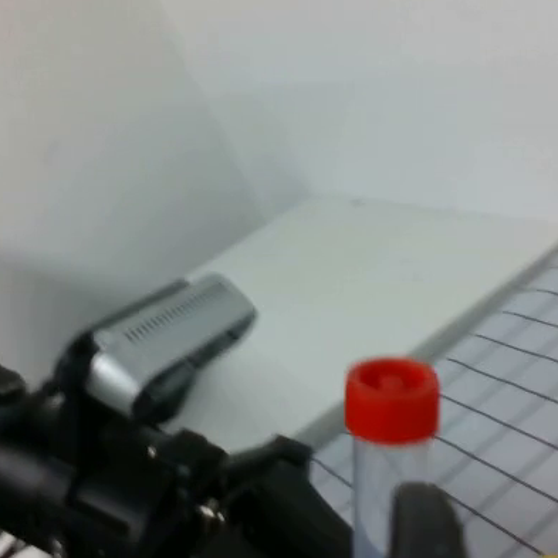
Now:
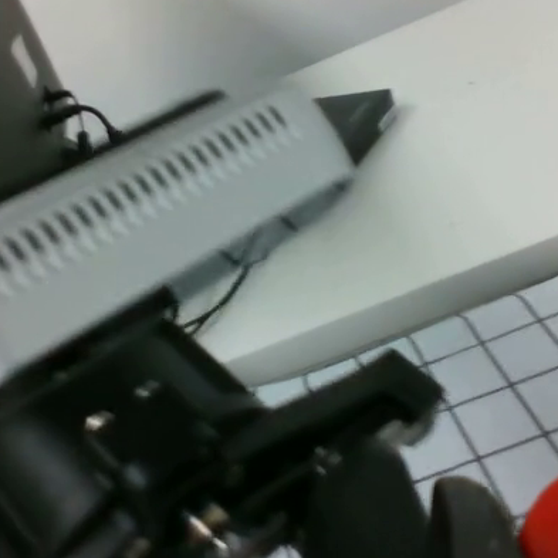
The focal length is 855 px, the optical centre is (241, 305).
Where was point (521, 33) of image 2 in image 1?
[294, 253]
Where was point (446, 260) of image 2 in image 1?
[285, 422]
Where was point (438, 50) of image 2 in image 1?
[234, 278]
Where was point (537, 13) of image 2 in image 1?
[302, 238]
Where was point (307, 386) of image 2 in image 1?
hidden
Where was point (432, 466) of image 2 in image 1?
out of view
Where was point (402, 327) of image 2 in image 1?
hidden
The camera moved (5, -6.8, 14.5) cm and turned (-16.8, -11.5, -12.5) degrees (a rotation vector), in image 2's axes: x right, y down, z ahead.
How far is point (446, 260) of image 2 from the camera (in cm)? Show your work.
Match in image 1: (285, 422)
Lens distortion: small
With the camera's turn undone = (285, 422) rotated by (16.8, 11.5, 12.5) degrees = (462, 197)
Shift in y = 197 − 260 = -63 px
Pixels from centre = 197 − 305 = -108 px
Depth = (focal length × move down − pixels from centre × move ahead) ÷ shift = (855 × (-6.8) − (-108) × 14.5) ÷ (-63) = (-5814 − (-1566)) ÷ (-63) = -4248 ÷ (-63) = 67.4 cm
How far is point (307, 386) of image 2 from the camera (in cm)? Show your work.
Match in image 1: hidden, so can't triangulate
Estimated depth ≈ 59.7 cm
